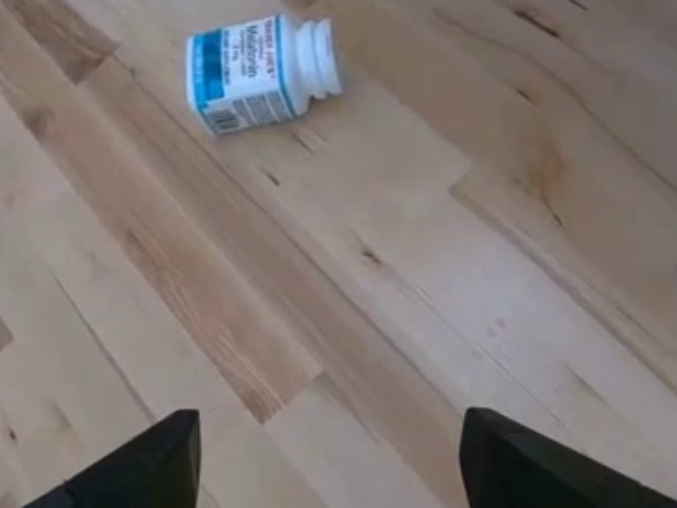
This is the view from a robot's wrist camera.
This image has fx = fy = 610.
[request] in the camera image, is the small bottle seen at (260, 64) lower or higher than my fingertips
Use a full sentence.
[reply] In the camera image, the small bottle seen at (260, 64) appears higher than the fingertips.
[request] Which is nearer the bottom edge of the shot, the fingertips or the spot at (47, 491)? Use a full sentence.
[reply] The spot at (47, 491) is nearer the bottom of the shot than the fingertips.
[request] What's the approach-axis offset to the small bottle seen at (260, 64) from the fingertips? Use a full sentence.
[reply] To be level with the small bottle seen at (260, 64), the gripper must still advance 0.260 meters.
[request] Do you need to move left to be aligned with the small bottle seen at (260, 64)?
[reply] Yes
